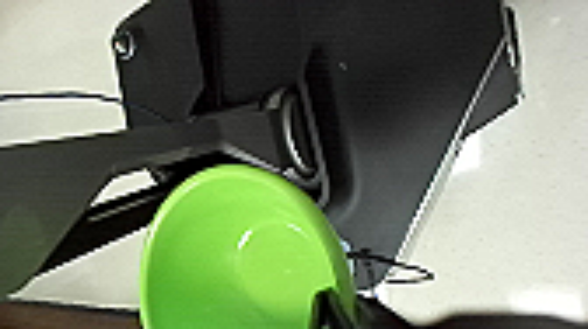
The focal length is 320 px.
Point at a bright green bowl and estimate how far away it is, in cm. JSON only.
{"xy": [243, 250], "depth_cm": 18.8}
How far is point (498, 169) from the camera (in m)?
0.625
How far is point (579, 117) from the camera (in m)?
0.556
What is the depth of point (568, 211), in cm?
59.1
